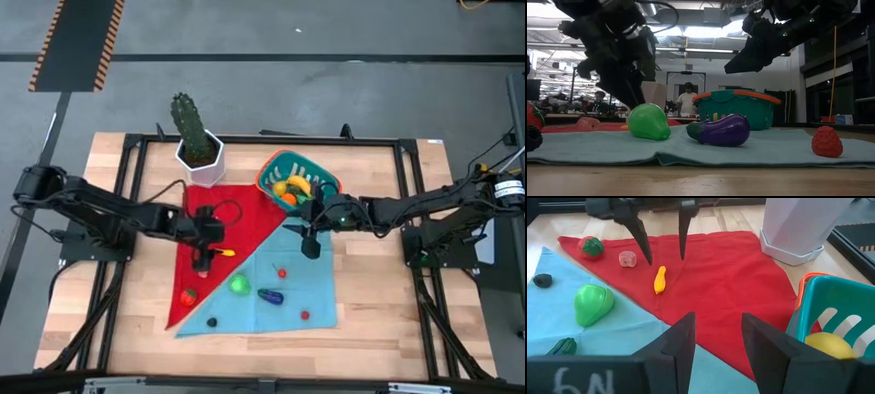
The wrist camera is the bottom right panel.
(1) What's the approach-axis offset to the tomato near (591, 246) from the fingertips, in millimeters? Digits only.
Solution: 243
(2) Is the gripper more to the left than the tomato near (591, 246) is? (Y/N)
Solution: N
